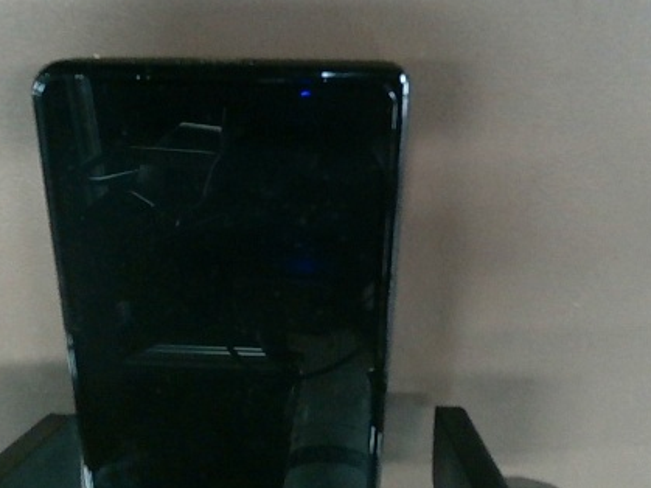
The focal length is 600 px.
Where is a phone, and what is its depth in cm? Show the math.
Location: (224, 191)
Edge pixels: (63, 314), (388, 318)
Span in the image = sqrt((388 - 63)**2 + (318 - 314)**2) = 325 px
Physical span ~ 6.5 cm
Depth = focal length * physical span / span in the image = 600 * 6.5 / 325 = 12.0 cm
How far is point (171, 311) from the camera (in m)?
0.12
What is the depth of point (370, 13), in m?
0.12
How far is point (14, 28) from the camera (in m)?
0.12
